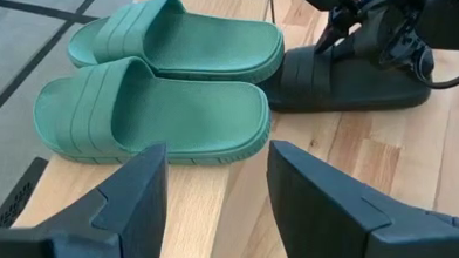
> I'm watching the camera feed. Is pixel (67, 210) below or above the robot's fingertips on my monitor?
Pixel (67, 210) appears below the robot's fingertips in the photo.
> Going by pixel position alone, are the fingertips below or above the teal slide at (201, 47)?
In the image, the fingertips are below the teal slide at (201, 47).
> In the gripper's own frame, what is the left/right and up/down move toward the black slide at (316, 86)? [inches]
Go 6.6 in to the right and 4.5 in down.
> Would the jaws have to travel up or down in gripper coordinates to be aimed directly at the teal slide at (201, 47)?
In the end effector's frame, pointing straight at the teal slide at (201, 47) requires the gripper to move down.
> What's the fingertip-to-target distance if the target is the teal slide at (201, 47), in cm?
About 33.0 cm straight-line.
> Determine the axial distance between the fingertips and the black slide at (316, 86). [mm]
I'd say 395 mm.
